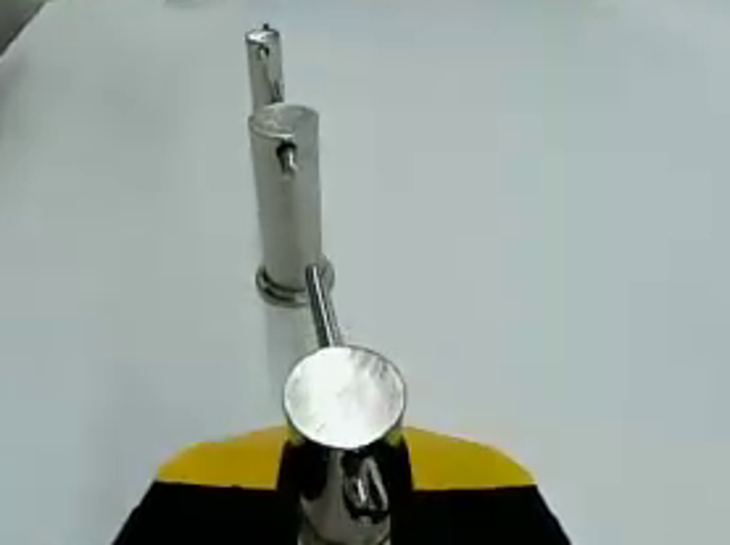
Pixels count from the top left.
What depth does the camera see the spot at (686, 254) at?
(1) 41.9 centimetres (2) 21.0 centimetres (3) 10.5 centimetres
(2)
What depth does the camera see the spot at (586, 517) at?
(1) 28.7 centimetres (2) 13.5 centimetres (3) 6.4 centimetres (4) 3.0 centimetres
(2)
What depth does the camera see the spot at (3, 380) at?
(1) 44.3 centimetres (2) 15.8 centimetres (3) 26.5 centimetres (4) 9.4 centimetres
(2)
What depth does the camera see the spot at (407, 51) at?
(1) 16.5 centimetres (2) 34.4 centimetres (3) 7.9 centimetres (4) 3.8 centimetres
(2)
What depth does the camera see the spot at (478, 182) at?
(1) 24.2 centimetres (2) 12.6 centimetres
(1)
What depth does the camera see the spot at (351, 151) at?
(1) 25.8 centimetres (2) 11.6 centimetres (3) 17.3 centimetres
(1)
